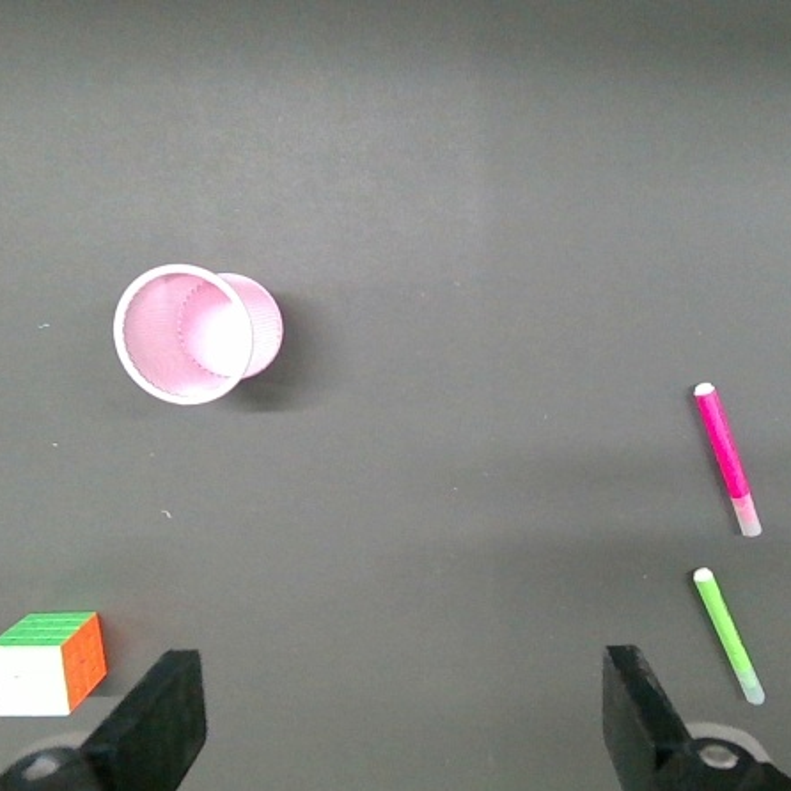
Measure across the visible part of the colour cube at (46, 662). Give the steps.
Actual size ≈ 8.1 cm
Edges: (46, 614), (46, 715)
Apparent size = 715 - 614 = 101 px
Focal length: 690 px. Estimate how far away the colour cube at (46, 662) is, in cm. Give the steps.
Depth = focal length · actual size / apparent size = 690 · 8.1 / 101 = 55.3 cm
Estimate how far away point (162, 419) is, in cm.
55.2
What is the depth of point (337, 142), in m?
0.508
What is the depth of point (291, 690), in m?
0.601
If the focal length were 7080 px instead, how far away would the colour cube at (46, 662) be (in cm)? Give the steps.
Depth = focal length · actual size / apparent size = 7080 · 8.1 / 101 = 567.8 cm
